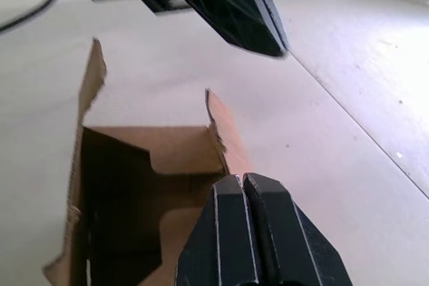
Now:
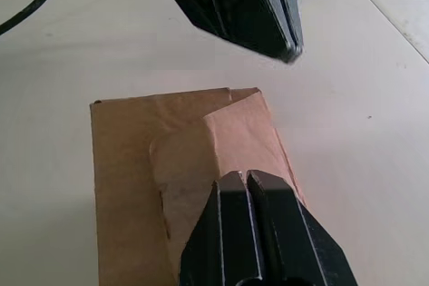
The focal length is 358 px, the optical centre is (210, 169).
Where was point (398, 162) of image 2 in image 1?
[310, 181]
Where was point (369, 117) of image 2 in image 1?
[287, 147]
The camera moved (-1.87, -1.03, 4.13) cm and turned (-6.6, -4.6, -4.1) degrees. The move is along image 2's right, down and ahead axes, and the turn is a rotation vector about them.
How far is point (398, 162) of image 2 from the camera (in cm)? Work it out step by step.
In image 1: (310, 181)
Lens distortion: small
Without the rotation = (310, 181) rotated by (6.6, 4.6, 4.1) degrees = (342, 148)
Disparity in x = 342 - 398 = -56 px
Pixels from centre = 342 - 210 = 132 px
Depth = (focal length * move right - pixels from centre * move ahead) / disparity = (358 * (-1.87) - 132 * 4.13) / (-56) = (-669.46 - 545.16) / (-56) = -1214.62 / (-56) = 21.7 cm
